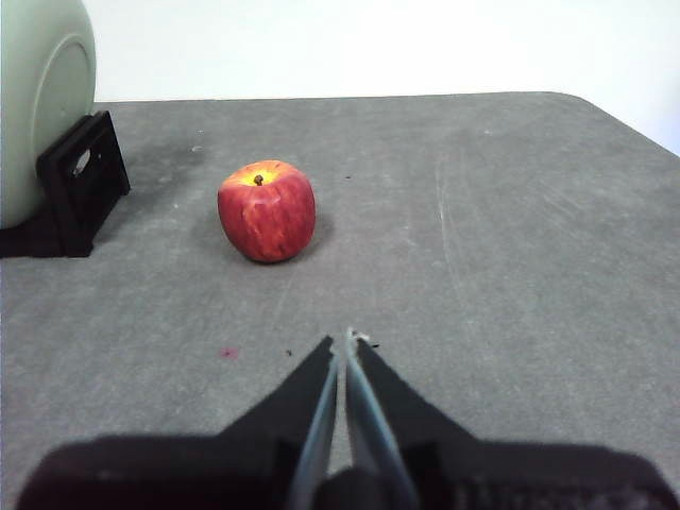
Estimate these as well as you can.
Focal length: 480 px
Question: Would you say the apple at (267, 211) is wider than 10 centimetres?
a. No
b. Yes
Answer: a

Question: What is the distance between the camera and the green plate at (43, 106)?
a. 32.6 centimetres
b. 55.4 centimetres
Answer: a

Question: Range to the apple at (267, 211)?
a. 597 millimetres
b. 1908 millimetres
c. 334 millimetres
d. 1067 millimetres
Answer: c

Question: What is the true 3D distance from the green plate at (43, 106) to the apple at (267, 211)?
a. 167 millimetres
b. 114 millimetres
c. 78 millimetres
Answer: a

